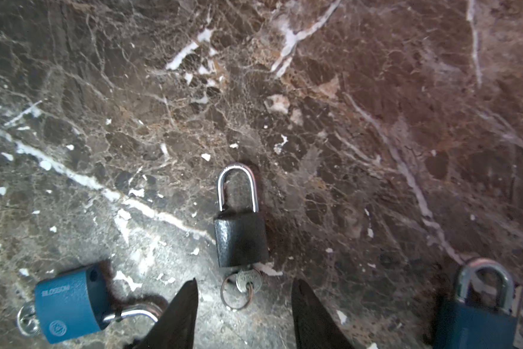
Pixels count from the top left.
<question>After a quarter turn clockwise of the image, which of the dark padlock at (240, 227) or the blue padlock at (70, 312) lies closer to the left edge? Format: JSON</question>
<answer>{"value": "the blue padlock"}</answer>
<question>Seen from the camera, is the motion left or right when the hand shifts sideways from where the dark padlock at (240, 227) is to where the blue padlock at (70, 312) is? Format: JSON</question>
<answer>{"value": "left"}</answer>
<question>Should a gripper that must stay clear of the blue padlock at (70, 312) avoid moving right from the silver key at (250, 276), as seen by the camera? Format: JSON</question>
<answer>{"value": "no"}</answer>
